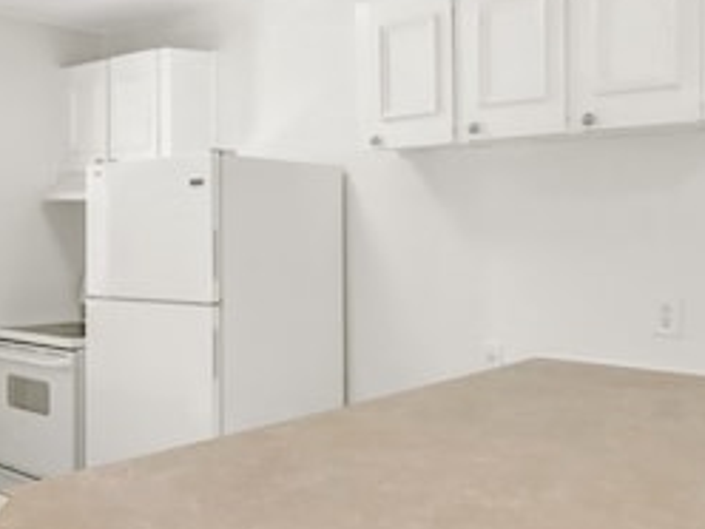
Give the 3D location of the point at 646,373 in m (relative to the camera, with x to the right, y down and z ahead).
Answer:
(0.88, 0.33, 2.88)

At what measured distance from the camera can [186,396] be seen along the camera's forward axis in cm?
322

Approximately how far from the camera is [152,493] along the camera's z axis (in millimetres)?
1391

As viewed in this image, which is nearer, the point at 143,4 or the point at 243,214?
the point at 243,214

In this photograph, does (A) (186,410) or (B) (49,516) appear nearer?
(B) (49,516)

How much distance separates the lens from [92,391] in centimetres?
348

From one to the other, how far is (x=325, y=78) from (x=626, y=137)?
1.28 m

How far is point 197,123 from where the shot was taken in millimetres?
4003

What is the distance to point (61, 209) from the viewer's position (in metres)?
4.46

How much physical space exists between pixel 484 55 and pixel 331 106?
3.03 feet

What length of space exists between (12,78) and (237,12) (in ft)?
3.85

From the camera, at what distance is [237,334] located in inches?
127

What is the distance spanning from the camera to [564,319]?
3.12 metres

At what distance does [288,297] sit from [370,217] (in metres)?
0.49

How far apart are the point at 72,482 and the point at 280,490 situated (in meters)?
0.34

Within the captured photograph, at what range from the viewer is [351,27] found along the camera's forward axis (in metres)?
3.63

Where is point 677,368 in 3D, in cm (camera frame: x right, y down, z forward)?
(98, 32, 291)

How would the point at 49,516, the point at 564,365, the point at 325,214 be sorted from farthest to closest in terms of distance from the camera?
the point at 325,214
the point at 564,365
the point at 49,516

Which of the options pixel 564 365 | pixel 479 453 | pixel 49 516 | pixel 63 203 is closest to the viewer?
pixel 49 516

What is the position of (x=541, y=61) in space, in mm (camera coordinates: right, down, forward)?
(569, -628, 2834)

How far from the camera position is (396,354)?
11.6ft

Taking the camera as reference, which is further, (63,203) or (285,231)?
(63,203)

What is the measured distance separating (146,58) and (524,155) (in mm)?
1813
